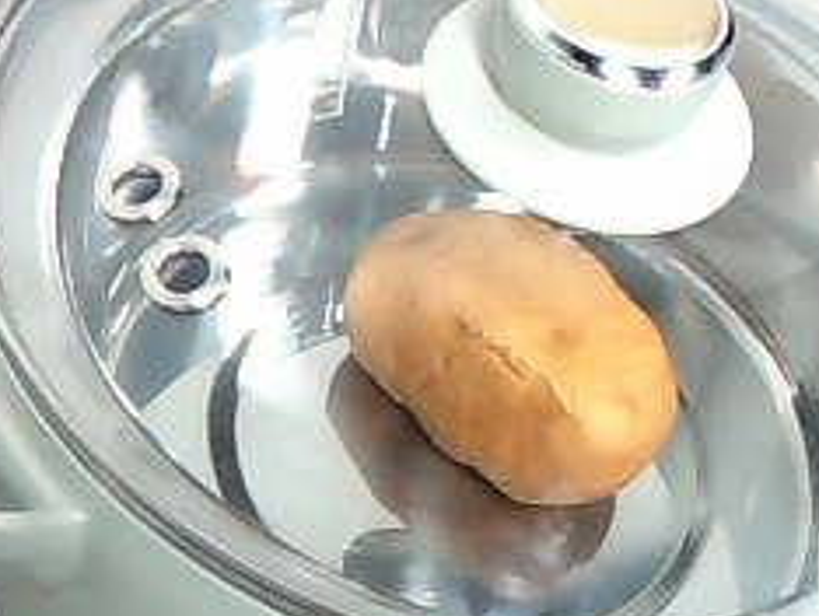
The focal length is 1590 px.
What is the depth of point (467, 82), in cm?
31.9
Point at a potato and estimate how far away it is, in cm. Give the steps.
Position in the image: (498, 330)
Endpoints: (396, 221), (630, 477)
Apparent size = √((630 − 396)² + (477 − 221)²) = 347 px
Real size ≈ 9.0 cm
Depth = focal length × real size / apparent size = 1590 × 9.0 / 347 = 41.2 cm
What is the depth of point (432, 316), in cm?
38.8
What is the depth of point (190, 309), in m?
0.405
